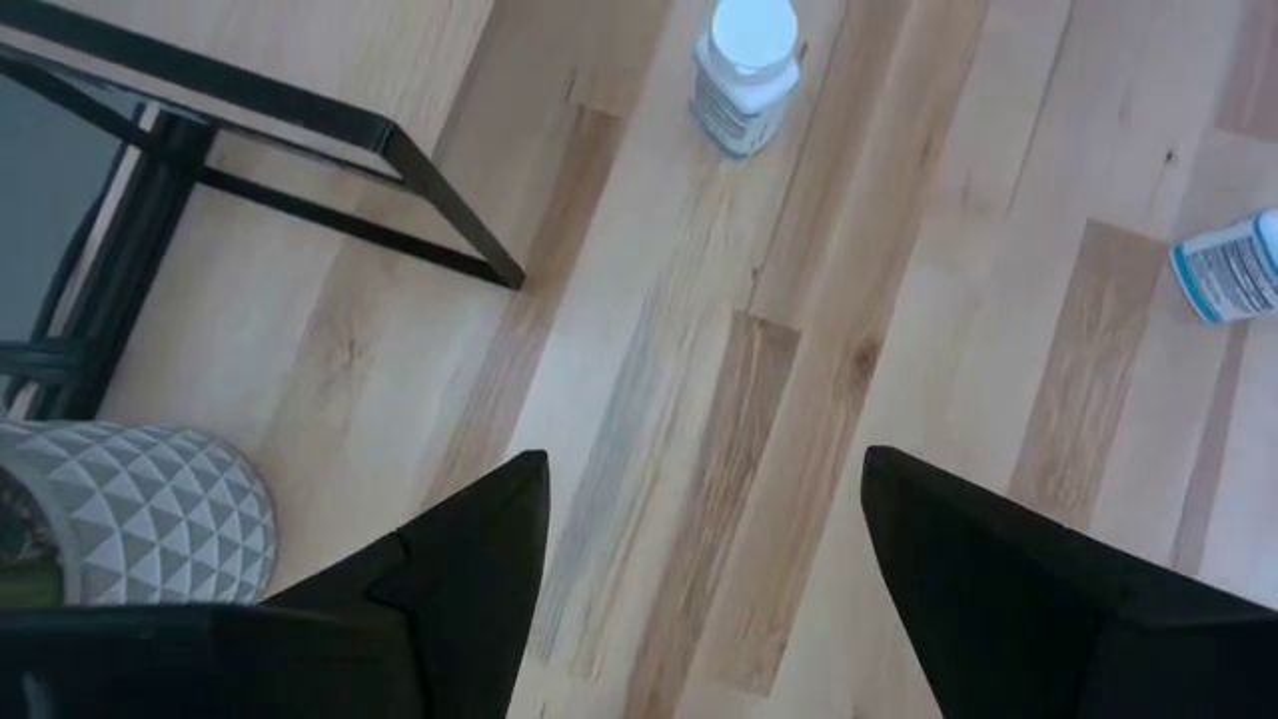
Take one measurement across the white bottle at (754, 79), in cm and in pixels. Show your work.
Physical span ≈ 4.8 cm
Edges: (697, 79), (797, 79)
Span in pixels = 797 - 697 = 100 px
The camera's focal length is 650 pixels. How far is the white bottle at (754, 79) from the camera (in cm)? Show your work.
Distance = focal length * physical span / span in pixels = 650 * 4.8 / 100 = 31.2 cm
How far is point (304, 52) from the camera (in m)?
0.222
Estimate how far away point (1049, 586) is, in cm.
6.4
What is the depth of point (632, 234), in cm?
36.5
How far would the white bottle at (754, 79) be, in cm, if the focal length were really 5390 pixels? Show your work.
Distance = focal length * physical span / span in pixels = 5390 * 4.8 / 100 = 258.7 cm
